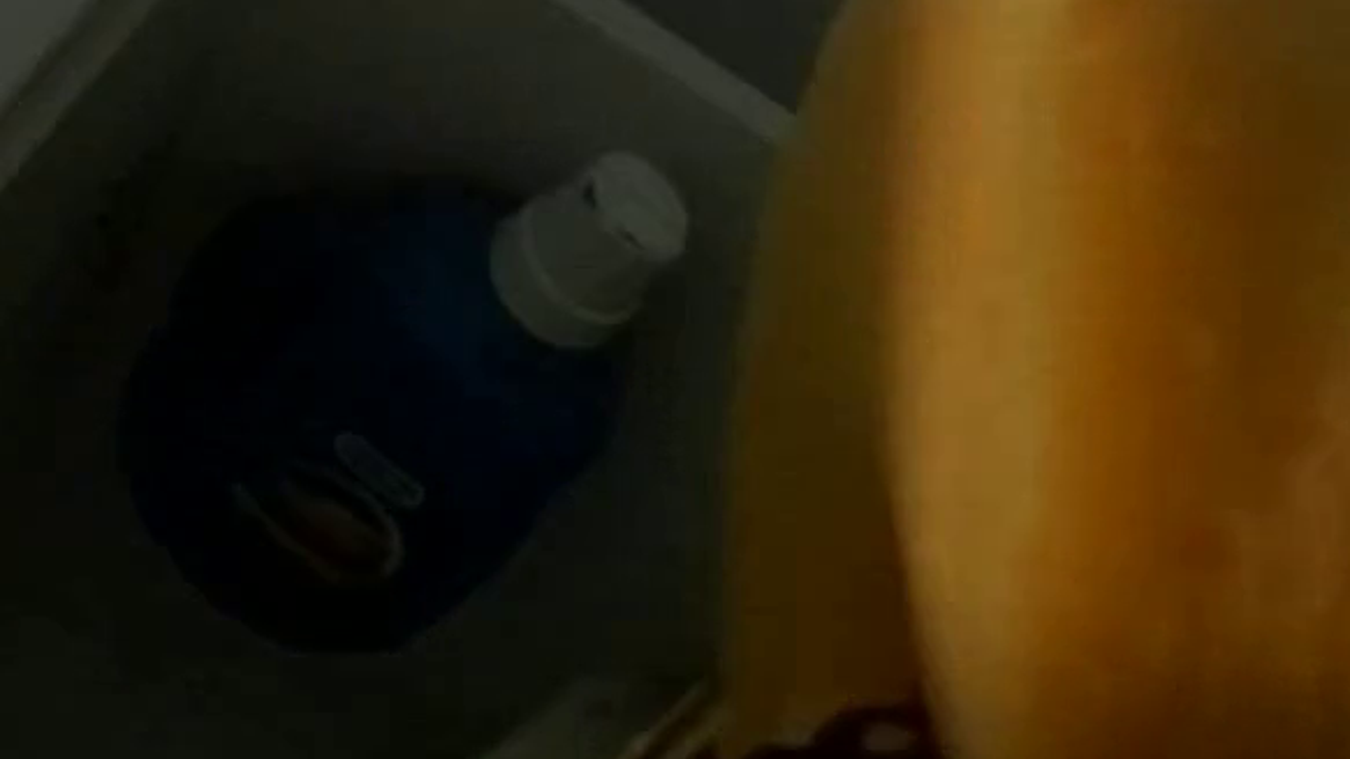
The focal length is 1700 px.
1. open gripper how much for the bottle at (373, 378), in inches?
roughly 3.1 in
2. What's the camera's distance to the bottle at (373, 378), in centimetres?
roughly 27.3 cm
